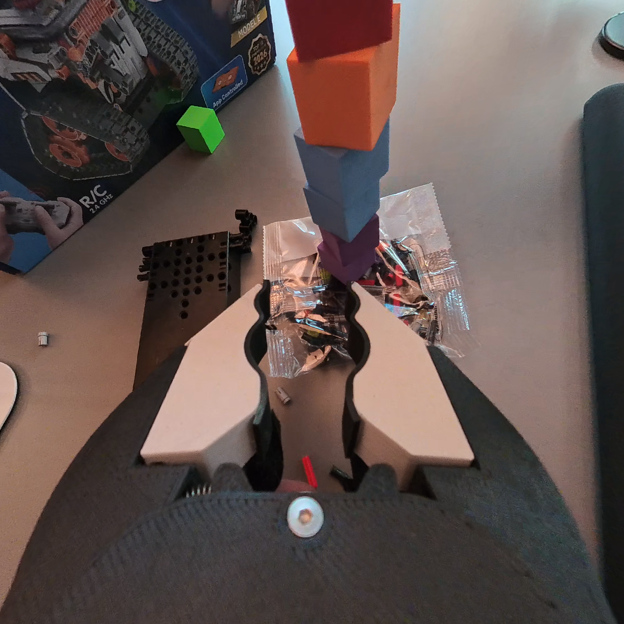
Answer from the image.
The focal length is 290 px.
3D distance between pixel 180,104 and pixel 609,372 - 357 mm
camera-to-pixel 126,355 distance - 202 mm
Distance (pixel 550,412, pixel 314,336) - 134 mm
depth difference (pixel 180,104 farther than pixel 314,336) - 71 mm
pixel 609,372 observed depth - 153 mm
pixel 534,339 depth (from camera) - 172 mm
